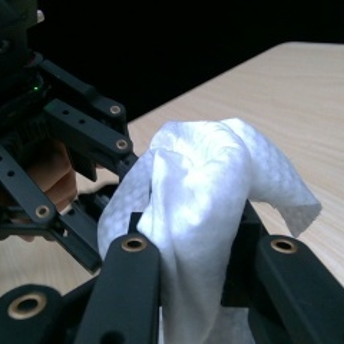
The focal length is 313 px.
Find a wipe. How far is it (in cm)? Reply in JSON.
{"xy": [199, 187], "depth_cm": 7.6}
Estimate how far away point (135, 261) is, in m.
0.07
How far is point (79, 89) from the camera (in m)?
0.16
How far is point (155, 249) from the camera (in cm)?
6.9
